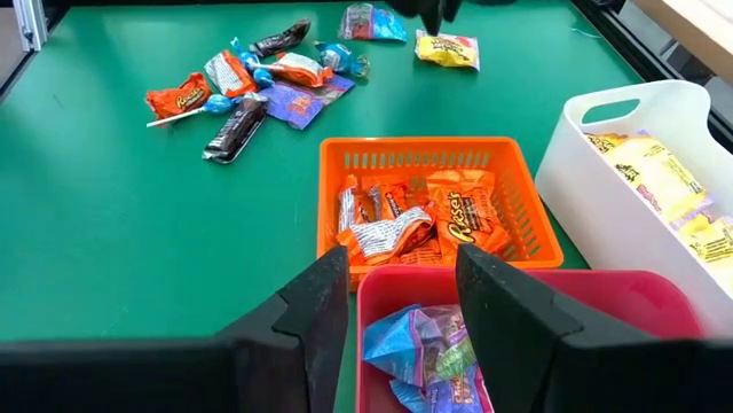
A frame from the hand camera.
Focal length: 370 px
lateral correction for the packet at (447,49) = right
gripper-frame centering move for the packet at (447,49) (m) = right by 0.087, up by 0.073
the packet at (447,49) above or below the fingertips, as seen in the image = above
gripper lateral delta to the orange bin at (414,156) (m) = right by 0.028
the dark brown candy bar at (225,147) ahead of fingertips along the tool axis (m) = 0.237
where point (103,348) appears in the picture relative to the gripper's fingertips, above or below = below
